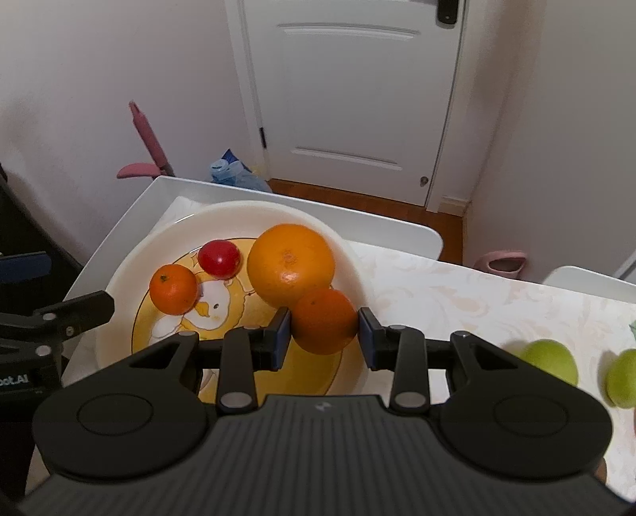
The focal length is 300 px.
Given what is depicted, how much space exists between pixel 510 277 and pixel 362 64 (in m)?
0.810

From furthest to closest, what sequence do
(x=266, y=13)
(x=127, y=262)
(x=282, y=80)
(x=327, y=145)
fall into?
(x=327, y=145) → (x=282, y=80) → (x=266, y=13) → (x=127, y=262)

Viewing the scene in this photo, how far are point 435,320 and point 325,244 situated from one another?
0.098m

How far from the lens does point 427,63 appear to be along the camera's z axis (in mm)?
794

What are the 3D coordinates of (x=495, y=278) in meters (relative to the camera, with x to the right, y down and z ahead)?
(0.145, 0.027, 0.217)

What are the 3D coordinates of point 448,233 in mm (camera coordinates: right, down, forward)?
(548, -53, 1198)

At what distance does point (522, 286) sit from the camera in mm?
210

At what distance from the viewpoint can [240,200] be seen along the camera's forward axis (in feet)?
0.808

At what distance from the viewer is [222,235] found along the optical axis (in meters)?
0.238

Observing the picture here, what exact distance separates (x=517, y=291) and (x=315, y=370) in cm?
17.6

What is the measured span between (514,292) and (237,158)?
1.167 metres

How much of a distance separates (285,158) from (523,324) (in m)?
1.268

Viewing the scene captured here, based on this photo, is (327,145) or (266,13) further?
(327,145)

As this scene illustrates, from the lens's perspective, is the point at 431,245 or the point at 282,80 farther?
the point at 282,80

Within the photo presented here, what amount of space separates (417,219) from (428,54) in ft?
2.307

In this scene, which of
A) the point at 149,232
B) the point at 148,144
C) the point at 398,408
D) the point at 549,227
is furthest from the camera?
the point at 549,227

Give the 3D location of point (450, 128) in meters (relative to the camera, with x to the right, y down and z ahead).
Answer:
(0.473, -0.430, 0.950)

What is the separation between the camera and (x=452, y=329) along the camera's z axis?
0.195 meters

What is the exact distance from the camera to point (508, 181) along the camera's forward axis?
746 mm

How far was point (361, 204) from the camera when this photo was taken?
1.321m

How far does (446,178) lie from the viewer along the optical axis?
1133 millimetres

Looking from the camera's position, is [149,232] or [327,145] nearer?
[149,232]

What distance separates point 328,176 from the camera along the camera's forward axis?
133.2cm
